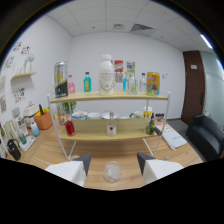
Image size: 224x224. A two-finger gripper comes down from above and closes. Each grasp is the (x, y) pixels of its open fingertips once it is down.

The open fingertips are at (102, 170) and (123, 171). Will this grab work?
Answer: Yes

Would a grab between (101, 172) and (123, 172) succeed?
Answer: Yes

